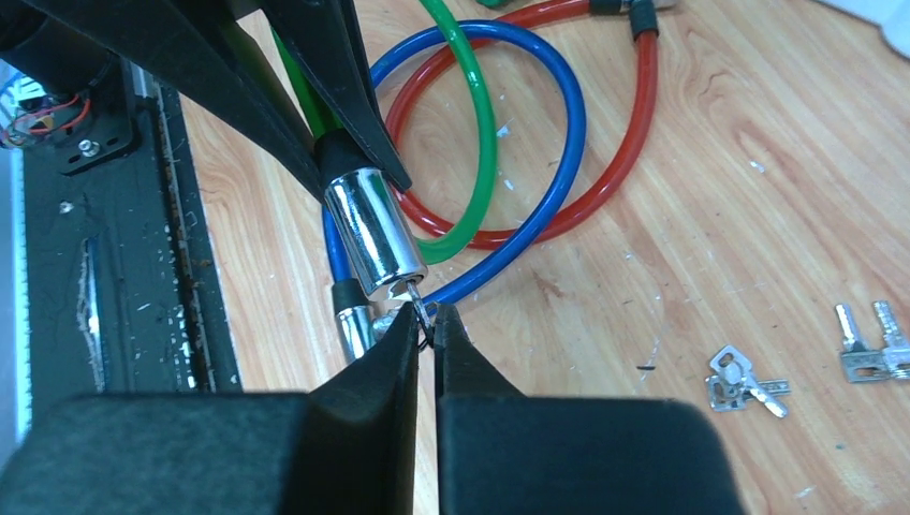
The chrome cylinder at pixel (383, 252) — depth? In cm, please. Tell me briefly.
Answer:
Maybe 14.1 cm.
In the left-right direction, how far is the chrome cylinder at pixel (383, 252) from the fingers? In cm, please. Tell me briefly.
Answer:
Roughly 1.5 cm to the left.
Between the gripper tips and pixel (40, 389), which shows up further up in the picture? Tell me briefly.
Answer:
The gripper tips are further up in the picture.
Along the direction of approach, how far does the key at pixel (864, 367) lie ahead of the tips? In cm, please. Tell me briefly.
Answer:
Still 2.7 cm.
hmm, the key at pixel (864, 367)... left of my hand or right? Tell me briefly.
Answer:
Right!
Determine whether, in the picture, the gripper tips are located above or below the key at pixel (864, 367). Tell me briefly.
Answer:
In the picture, the gripper tips are above the key at pixel (864, 367).
